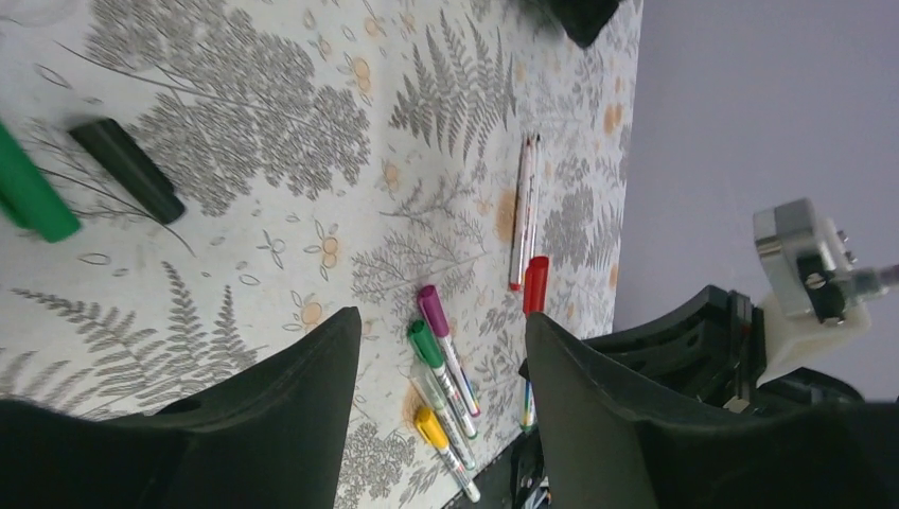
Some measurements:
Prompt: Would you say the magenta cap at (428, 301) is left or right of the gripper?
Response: Left, judging by the image.

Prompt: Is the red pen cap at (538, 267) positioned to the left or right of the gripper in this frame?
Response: It's right for the red pen cap at (538, 267).

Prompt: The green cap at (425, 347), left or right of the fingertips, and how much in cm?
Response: Best guess: 1.6 centimeters to the left.

